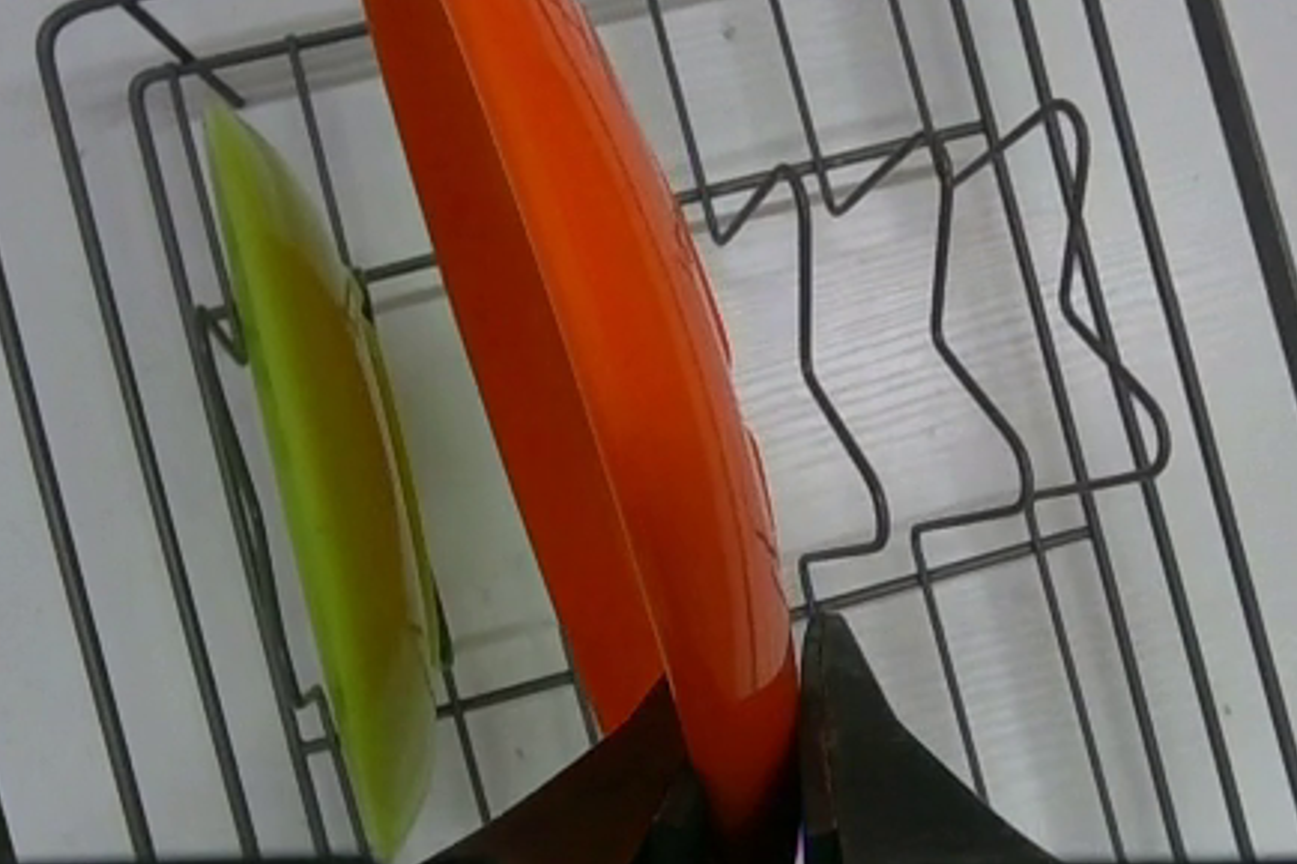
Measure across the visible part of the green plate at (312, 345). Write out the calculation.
Actual span ≈ 12.2 cm
Edges: (265, 140), (420, 807)
Span in the image = √((420 − 265)² + (807 − 140)²) = 685 px
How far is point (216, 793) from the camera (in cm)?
30.6
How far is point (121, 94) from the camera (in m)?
0.309
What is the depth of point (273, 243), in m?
0.181
